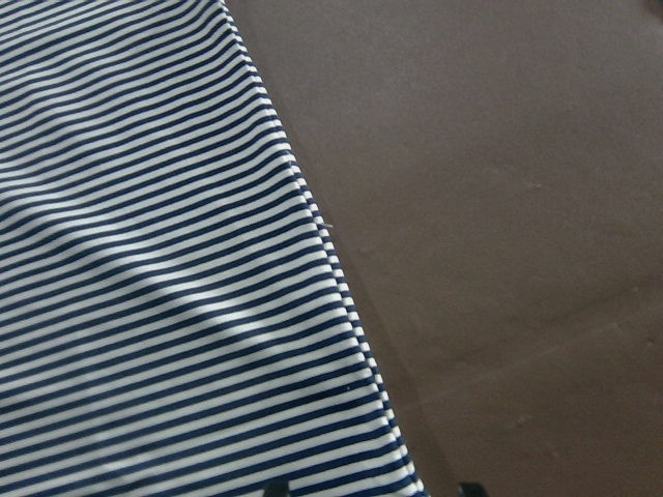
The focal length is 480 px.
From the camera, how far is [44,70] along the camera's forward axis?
0.25 m

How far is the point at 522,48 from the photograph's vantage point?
213 mm

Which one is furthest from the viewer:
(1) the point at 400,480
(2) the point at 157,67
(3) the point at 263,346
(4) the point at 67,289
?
(2) the point at 157,67

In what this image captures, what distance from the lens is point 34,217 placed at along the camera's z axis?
0.22 metres

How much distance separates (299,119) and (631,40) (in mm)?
149

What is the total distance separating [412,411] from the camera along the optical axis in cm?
18.4

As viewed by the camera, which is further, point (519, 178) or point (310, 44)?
point (310, 44)

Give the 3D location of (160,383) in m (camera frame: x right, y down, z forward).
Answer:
(-0.071, 0.057, 0.198)

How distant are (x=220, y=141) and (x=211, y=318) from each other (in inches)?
3.22

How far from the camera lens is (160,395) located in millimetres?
197

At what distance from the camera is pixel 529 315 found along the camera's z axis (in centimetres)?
18.6

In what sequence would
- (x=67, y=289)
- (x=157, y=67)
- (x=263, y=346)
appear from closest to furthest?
1. (x=263, y=346)
2. (x=67, y=289)
3. (x=157, y=67)

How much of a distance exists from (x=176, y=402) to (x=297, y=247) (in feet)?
0.26

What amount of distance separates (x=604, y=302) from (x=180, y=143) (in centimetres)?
19.3

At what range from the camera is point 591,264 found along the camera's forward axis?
0.19 m

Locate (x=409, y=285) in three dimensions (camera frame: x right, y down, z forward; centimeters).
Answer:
(3.1, 1.6, 19.5)

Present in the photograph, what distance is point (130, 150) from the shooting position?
22.7cm

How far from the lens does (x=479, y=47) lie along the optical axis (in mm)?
217

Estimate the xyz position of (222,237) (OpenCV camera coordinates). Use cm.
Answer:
(-4.8, -0.4, 20.9)

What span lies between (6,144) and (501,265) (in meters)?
0.24

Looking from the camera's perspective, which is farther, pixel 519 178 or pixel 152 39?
pixel 152 39

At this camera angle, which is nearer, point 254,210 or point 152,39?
point 254,210

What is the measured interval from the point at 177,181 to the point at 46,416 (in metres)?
0.12
